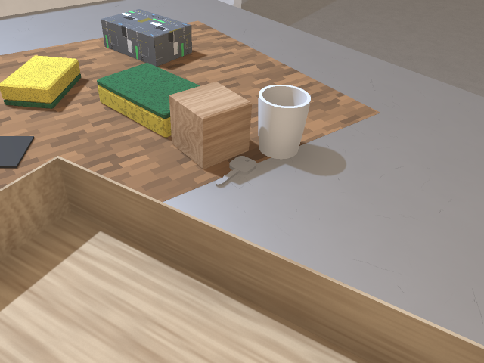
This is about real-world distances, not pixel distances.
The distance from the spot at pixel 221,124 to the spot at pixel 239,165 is 4.3 centimeters.
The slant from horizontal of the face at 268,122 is 86 degrees.
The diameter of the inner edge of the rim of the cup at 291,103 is 4.2 centimeters.
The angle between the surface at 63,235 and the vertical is 90 degrees.
